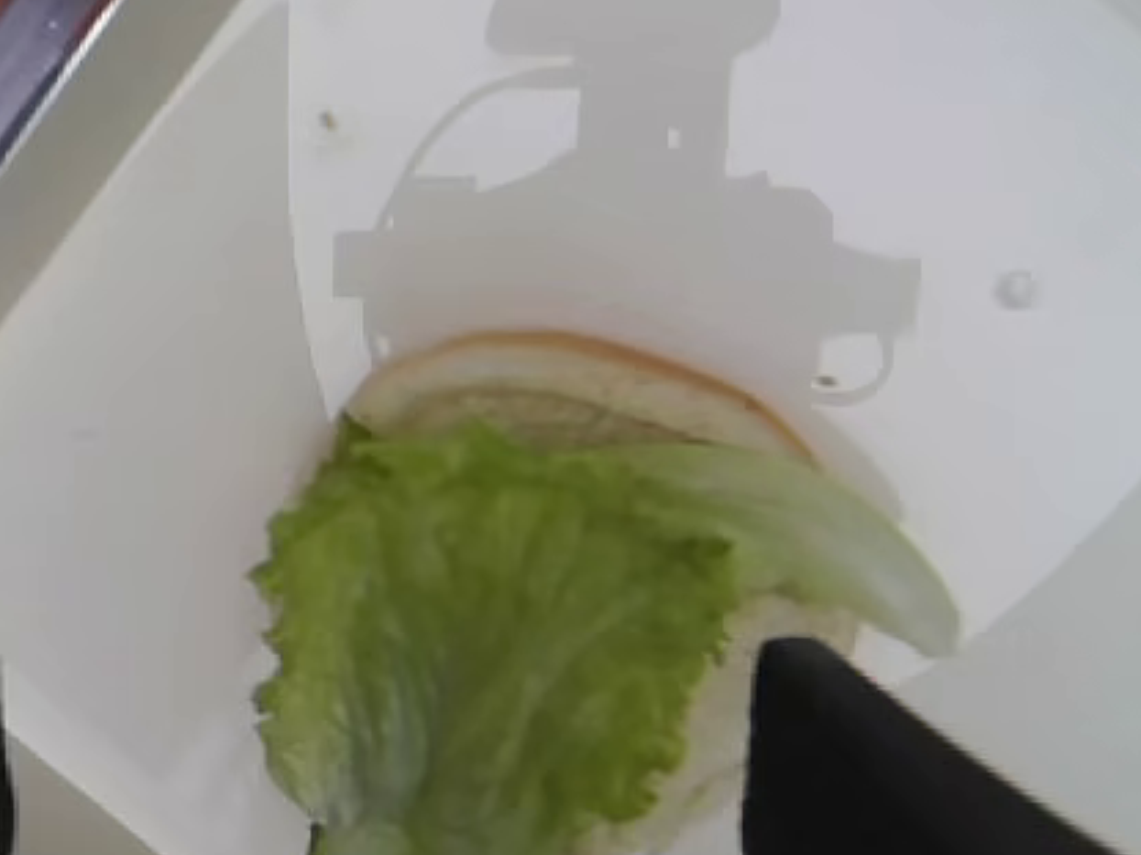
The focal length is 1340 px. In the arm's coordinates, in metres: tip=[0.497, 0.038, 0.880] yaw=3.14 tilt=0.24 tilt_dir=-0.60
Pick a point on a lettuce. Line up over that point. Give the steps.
Lettuce: at (493, 672)
Spot straight below the gripper: (465, 505)
Error right in the picture ≈ 0.004 m
Error up in the picture ≈ -0.023 m
Picture right, in the arm's axes = (cos(yaw), sin(yaw)) = (cos(3.14), sin(3.14)) = (-1.000, 0.002)
Picture up, in the arm's axes = (-sin(yaw), cos(yaw)) = (-0.002, -1.000)
Move = error right · picture right + error up · picture up = 0.004 · (-1.000, 0.002) + (-0.023) · (-0.002, -1.000) = (-0.004, 0.023) m
New position = tip + move = (0.497, 0.038) + (-0.004, 0.023) = (0.493, 0.061) m
Length of the move = √((-0.004)² + 0.023²) = 0.023 m
Lined up to begin with (within 0.02 m)? 0.023 ≥ 0.02, so no
